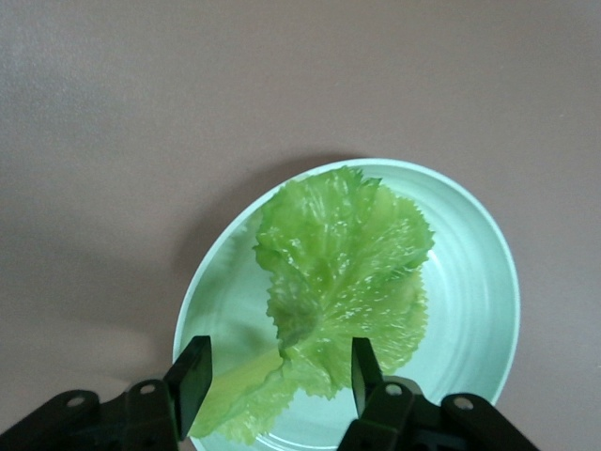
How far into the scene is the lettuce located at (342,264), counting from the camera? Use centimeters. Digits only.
18.9

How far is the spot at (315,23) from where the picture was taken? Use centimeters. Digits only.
18.7

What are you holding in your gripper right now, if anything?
Nothing that I can see.

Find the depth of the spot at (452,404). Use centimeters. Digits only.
10.4

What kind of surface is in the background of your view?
A plain, brownish-grey surface.

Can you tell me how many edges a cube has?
A cube has twelve edges.

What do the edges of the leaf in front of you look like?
The leaf's edges are ruffled and jagged.

